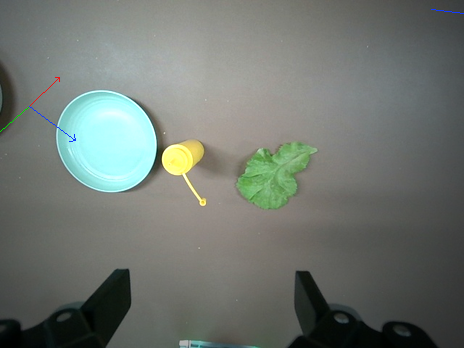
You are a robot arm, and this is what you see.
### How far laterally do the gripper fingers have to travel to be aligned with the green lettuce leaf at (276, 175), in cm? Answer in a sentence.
The lateral shift required before the jaws line up with the green lettuce leaf at (276, 175) is 9.9cm right.

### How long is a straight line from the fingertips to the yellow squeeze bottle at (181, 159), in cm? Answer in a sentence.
The distance separating the yellow squeeze bottle at (181, 159) from the fingertips is 27.4cm.

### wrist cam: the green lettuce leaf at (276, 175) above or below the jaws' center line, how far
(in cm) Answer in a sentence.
Viewed through the wrist-mounted camera, the green lettuce leaf at (276, 175) is displaced vertically from the gripper's boresight by 1.3cm up.

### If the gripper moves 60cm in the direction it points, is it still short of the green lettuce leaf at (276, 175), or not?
No

